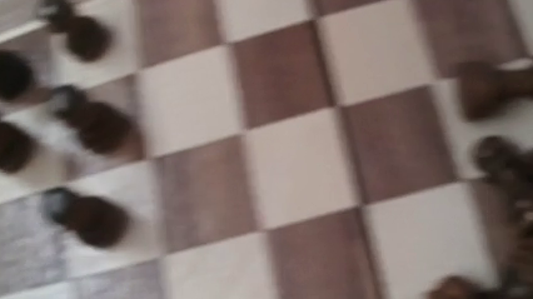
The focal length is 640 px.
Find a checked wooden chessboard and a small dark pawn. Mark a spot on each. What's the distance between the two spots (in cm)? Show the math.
Checked wooden chessboard: pixel (295, 182), depth ≈ 18.1 cm
Small dark pawn: pixel (99, 220), depth ≈ 17.8 cm
Difference across the image ≈ 5.7 cm
Depth difference = 18.1 - 17.8 = 0.3 cm
Total distance = √(difference across the image² + depth difference²) = √(5.7² + 0.3²) = 5.7 cm
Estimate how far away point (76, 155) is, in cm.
19.8
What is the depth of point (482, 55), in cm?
18.1
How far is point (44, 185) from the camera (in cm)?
19.7
